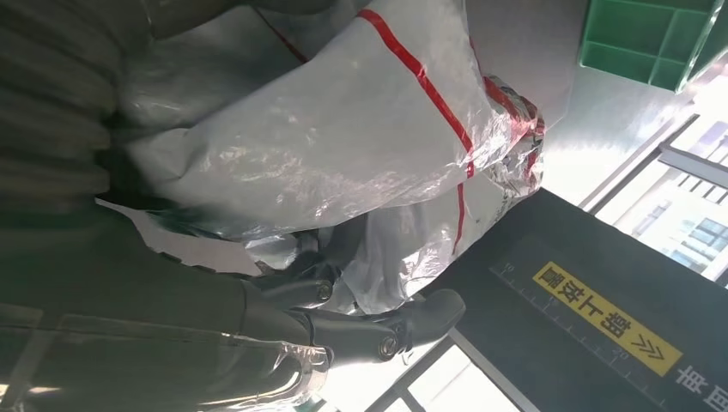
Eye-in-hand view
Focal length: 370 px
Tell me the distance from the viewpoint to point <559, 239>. 28.8 centimeters
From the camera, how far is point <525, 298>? 26.9 centimeters
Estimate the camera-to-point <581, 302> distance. 25.6 centimeters
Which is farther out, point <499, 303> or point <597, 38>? point <597, 38>
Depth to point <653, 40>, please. 36.6 centimeters
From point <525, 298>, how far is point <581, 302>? 3.6 centimeters
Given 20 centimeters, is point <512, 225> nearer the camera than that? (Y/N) N
